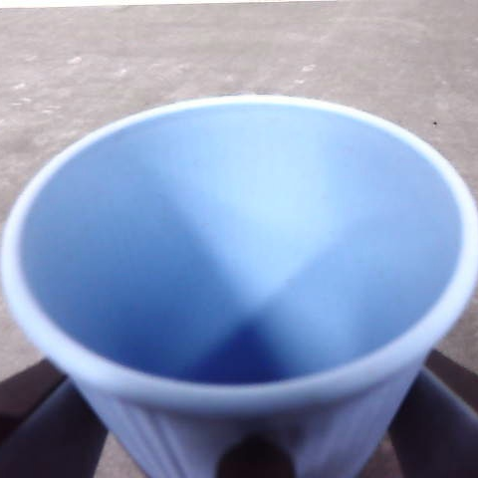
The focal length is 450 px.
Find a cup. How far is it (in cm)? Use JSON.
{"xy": [237, 268], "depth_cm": 12.3}
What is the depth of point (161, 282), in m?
0.115
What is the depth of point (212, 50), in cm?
46.4
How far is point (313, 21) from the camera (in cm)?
49.5
